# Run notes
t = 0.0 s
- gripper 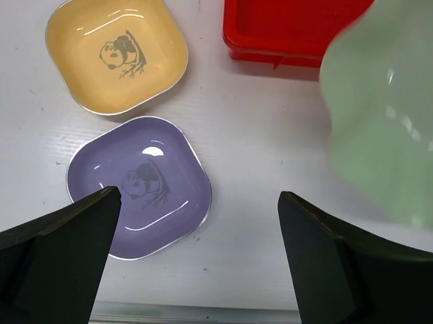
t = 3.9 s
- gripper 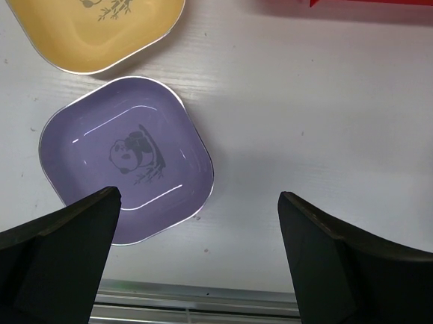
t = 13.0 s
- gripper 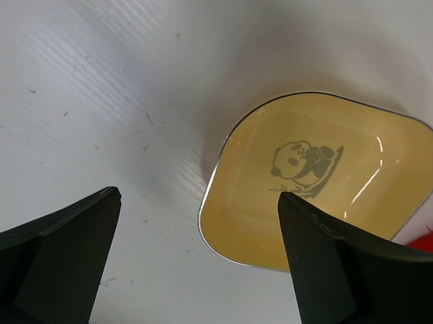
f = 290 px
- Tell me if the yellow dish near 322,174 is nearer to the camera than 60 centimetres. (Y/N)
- Y
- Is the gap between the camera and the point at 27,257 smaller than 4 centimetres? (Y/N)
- N
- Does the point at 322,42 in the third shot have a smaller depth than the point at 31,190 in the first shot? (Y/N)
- Y
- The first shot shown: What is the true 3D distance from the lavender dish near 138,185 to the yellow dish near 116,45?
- approx. 17.7 centimetres
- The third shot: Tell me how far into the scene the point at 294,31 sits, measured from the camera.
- approx. 17.1 centimetres
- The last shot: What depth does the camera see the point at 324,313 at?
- approx. 9.0 centimetres
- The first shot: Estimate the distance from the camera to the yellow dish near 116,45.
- approx. 35.9 centimetres
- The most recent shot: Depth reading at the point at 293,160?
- approx. 21.7 centimetres
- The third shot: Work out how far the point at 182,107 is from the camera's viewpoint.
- approx. 19.5 centimetres
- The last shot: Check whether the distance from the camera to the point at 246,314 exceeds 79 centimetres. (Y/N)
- N
